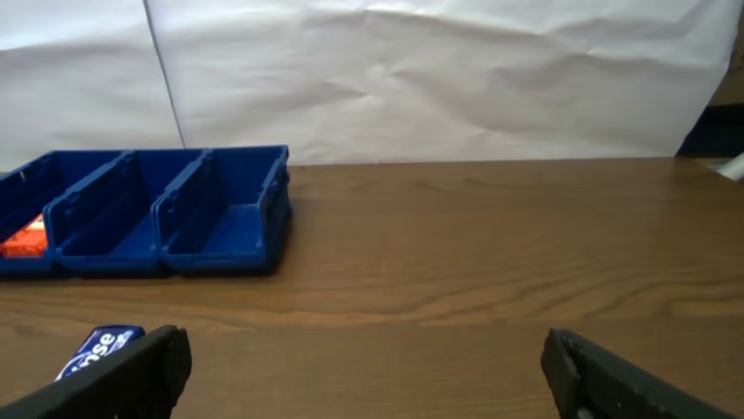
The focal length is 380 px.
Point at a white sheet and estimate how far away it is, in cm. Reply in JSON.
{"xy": [376, 80], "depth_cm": 54.2}
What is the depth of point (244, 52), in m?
0.52
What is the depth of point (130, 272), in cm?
37.1
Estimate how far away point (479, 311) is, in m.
0.34
